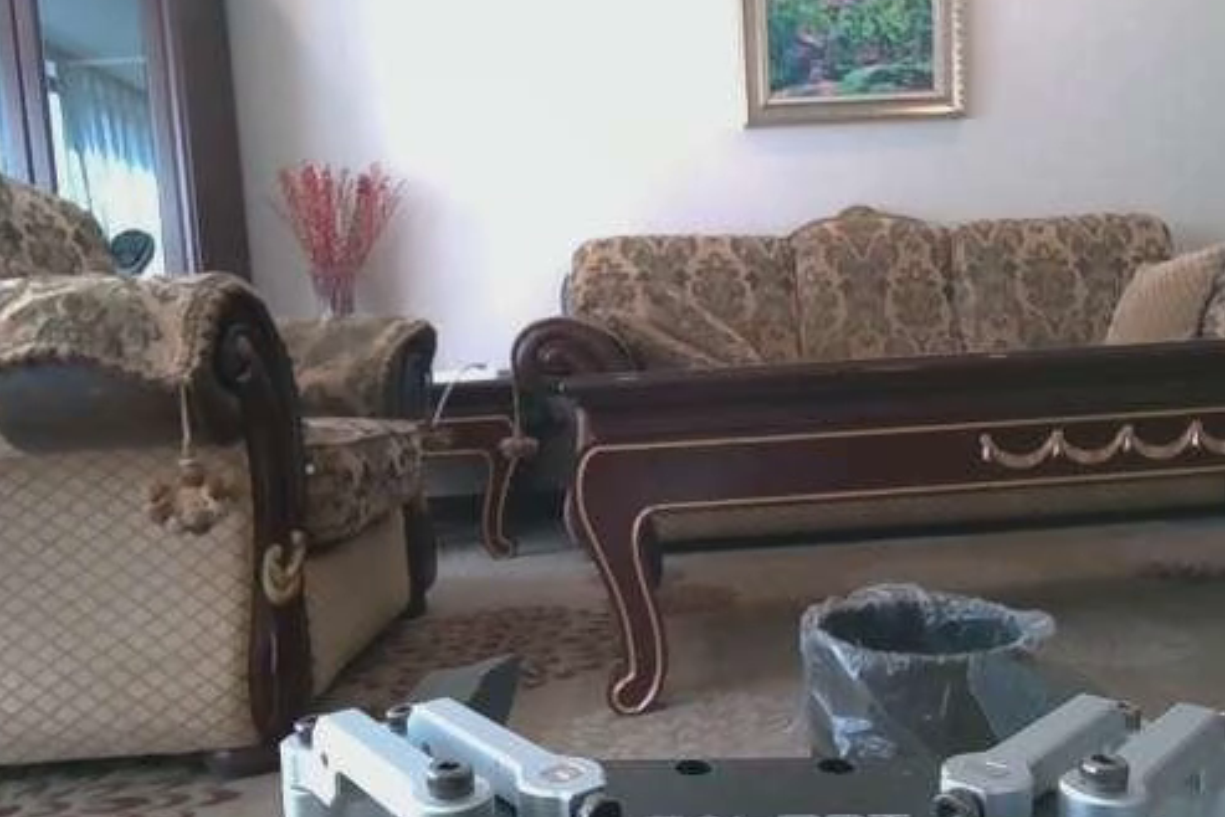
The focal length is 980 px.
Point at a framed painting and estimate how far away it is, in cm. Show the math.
Location: (851, 28)
Edges: (743, 31), (964, 23)
Span in pixels = √((964 − 743)² + (31 − 23)²) = 221 px
Real span ≈ 78.5 cm
Distance from the camera = focal length × real span / span in pixels = 980 × 78.5 / 221 = 348.1 cm
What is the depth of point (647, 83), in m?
3.441
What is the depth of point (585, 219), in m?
3.475
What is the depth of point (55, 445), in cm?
115.5
